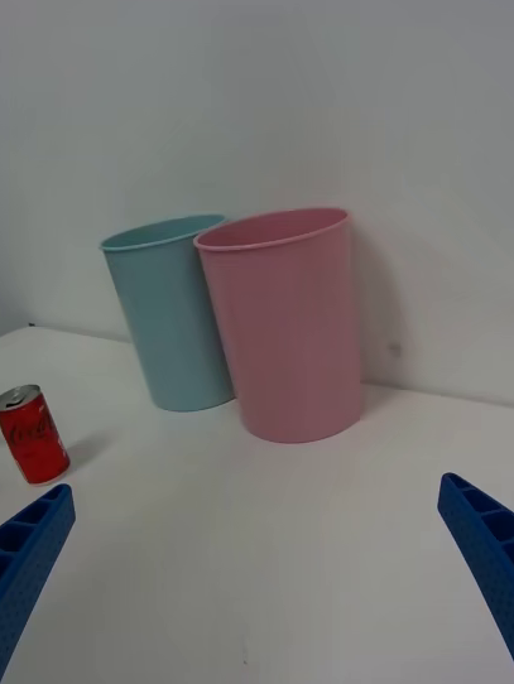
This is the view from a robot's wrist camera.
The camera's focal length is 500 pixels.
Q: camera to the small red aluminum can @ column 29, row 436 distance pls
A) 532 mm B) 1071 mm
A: A
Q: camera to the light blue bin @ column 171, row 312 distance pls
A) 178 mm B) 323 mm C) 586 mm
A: C
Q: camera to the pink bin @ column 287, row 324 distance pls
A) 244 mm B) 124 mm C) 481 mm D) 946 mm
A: C
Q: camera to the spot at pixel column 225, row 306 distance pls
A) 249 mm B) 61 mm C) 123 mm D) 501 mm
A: D
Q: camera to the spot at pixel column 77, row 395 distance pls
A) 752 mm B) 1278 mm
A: A
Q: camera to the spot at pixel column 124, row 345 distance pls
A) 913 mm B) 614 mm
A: A
